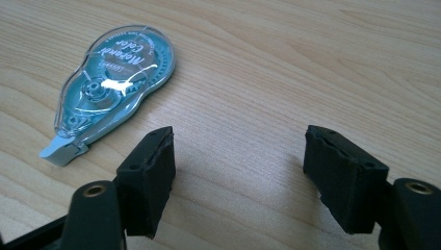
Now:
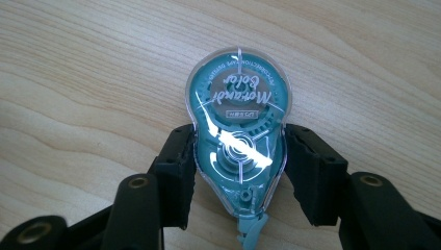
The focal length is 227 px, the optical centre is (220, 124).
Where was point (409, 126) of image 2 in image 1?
[272, 86]
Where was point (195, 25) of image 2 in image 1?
[105, 18]
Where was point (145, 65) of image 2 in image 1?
[53, 41]
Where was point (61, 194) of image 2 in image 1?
out of view
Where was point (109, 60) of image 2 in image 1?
[25, 37]
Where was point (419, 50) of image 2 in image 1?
[285, 36]
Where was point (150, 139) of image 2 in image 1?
[33, 89]
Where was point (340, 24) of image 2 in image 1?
[222, 19]
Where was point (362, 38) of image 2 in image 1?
[239, 27]
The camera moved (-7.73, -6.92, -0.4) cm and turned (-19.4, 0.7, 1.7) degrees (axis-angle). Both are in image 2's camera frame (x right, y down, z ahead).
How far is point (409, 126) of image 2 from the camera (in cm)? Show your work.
Same point in image 1: (272, 86)
Lens distortion: small
Corrected for the turn = (272, 86) rotated by (19.4, -0.7, -1.7) degrees = (273, -3)
Parallax in x = 273 - 409 = -136 px
Pixels from centre = 273 - 220 = 53 px
Depth = (focal length * move right - pixels from centre * move ahead) / parallax = (227 * (-7.73) - 53 * (-0.4)) / (-136) = (-1754.71 - (-21.2)) / (-136) = -1733.51 / (-136) = 12.7 cm
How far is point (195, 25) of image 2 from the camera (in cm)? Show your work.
Same point in image 1: (105, 18)
Lens distortion: small
Corrected for the turn = (105, 18) rotated by (19.4, -0.7, -1.7) degrees = (65, -95)
Parallax in x = 65 - 195 = -130 px
Pixels from centre = 65 - 220 = -155 px
Depth = (focal length * move right - pixels from centre * move ahead) / parallax = (227 * (-7.73) - (-155) * (-0.4)) / (-130) = (-1754.71 - 62) / (-130) = -1816.71 / (-130) = 14.0 cm
